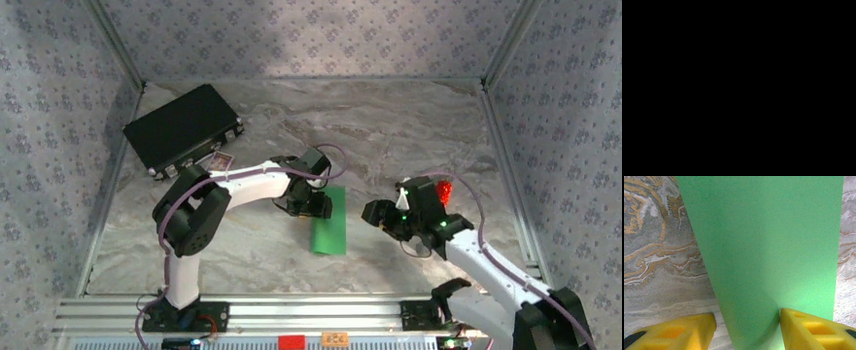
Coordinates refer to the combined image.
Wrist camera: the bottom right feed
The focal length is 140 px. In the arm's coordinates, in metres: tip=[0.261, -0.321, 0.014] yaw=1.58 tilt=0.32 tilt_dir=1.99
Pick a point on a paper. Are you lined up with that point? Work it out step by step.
Paper: at (769, 248)
Spot straight below the gripper: (743, 316)
Offset right in the image: about 0.015 m
Offset up in the image: about 0.045 m
Image right, in the arm's axes = (cos(yaw), sin(yaw)) = (cos(1.58), sin(1.58)) = (-0.009, 1.000)
Image up, in the arm's axes = (-sin(yaw), cos(yaw)) = (-1.000, -0.009)
Move = offset right * image right + offset up * image up = 0.015 * (-0.009, 1.000) + 0.045 * (-1.000, -0.009) = (-0.045, 0.015) m
Goal = tip + move = (0.261, -0.321) + (-0.045, 0.015) = (0.216, -0.306) m
Length of the move = sqrt((-0.045)^2 + 0.015^2) = 0.047 m
Lined up (within 0.02 m)? 0.047 >= 0.02, so no
